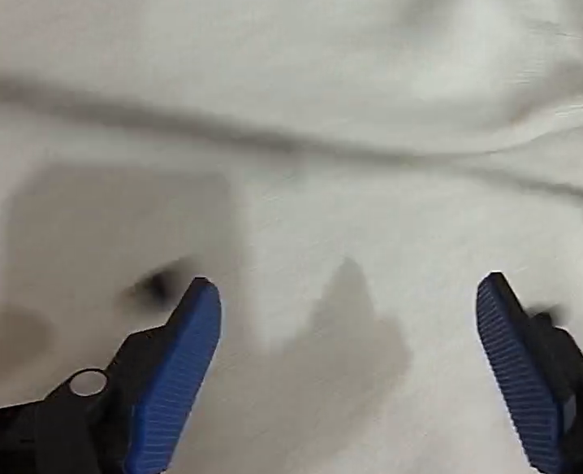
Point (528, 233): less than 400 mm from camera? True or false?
true
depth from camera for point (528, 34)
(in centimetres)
Its depth is about 28.2 cm.
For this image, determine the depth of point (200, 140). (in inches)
It's 8.4 in away.
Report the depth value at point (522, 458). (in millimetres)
187 mm, roughly.
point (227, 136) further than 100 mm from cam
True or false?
true
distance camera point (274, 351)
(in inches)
7.4 in or so.
